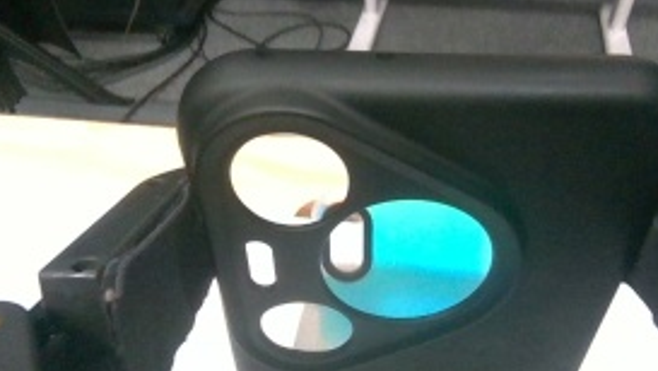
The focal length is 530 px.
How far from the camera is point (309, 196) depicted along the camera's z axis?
0.39 metres

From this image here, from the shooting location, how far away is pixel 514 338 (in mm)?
96

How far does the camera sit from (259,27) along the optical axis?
67.77 inches

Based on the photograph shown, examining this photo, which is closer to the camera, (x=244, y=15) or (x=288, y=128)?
(x=288, y=128)

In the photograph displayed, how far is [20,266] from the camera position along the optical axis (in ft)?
1.15

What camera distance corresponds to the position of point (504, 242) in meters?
0.08

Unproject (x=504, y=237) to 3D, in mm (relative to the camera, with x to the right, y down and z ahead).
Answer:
(28, 8, 82)

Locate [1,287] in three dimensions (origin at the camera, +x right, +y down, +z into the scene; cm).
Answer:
(-20.3, 6.3, 34.1)

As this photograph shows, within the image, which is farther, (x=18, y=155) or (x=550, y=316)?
(x=18, y=155)

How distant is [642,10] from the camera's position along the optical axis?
1.62 metres

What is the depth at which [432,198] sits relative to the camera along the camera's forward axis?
0.08 meters

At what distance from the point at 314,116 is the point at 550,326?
59mm

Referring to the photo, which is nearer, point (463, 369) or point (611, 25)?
point (463, 369)

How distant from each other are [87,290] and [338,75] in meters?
0.04

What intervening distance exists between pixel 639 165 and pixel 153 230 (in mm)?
73

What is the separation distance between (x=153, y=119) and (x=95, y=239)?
1466 mm

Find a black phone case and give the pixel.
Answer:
(435, 242)

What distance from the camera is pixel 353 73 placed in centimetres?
7.5
